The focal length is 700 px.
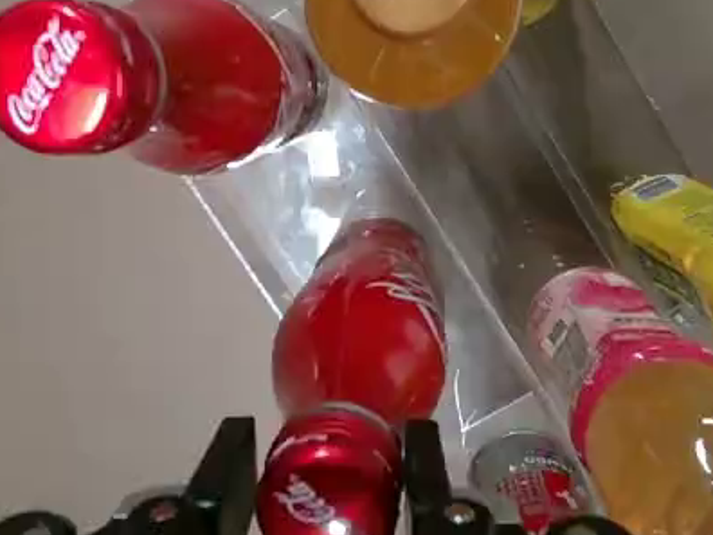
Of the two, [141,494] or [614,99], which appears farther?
[141,494]

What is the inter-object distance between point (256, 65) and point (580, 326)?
0.662 ft

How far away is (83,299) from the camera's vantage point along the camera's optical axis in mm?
494

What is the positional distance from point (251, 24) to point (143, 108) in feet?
0.209

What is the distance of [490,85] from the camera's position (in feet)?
1.429

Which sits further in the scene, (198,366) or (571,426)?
(198,366)

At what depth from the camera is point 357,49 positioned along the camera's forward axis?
0.612 ft

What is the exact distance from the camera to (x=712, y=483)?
0.208 m

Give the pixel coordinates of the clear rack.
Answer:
(463, 168)

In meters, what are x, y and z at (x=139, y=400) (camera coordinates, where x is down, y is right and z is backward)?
(0.095, -0.156, -0.509)

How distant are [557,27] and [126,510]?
39.8 cm

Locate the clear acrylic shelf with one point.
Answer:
(328, 172)

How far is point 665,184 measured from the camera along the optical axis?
1.341 feet

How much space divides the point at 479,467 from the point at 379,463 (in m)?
0.192

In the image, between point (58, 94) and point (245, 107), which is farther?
point (245, 107)

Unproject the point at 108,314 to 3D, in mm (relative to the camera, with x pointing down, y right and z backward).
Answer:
(32, -174, -495)

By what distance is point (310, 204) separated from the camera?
306 millimetres

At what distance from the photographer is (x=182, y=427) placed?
0.511 metres

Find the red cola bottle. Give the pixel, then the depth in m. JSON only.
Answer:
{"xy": [350, 346], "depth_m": 0.182}

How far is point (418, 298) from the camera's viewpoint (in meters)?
0.206
